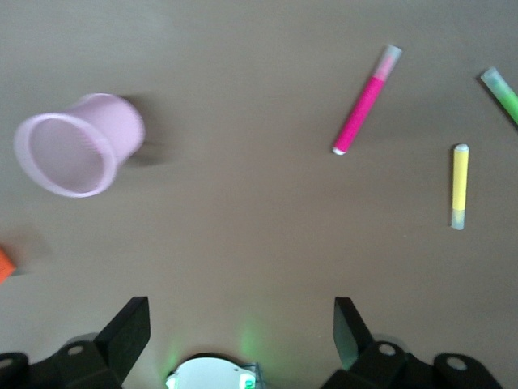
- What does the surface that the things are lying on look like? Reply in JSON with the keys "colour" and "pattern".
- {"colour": "grey-brown", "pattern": "plain"}
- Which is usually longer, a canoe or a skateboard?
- a canoe
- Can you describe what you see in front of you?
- I see a plain grey-brown surface with a light pinkish-purple cup lying on its side and three colourful markers scattered on the other side. A bit of something orange shows at the left edge. My black gripper fingers are at the bottom, with a rounded white object between them.
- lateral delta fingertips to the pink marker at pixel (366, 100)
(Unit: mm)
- 134mm right
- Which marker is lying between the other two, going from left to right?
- the yellow one
